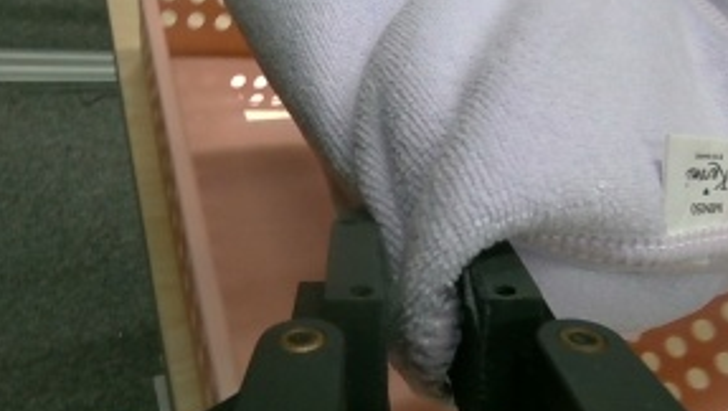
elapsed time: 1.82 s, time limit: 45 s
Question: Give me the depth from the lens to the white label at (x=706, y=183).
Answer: 13.5 centimetres

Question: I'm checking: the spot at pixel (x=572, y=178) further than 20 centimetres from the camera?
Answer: no

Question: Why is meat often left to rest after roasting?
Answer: Resting helps the meat keep more of its juices when it is cut.

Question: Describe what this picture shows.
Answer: A dark gripper is holding a pale lavender-grey cloth with a white label over a pinkish-orange basket with round holes in its sides.

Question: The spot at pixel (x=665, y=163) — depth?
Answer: 13.0 centimetres

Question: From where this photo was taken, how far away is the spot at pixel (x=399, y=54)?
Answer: 10.7 centimetres

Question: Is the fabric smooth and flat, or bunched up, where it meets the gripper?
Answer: Bunched up

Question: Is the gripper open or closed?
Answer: Closed on the cloth

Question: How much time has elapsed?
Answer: The elapsed time is 1.82 s.

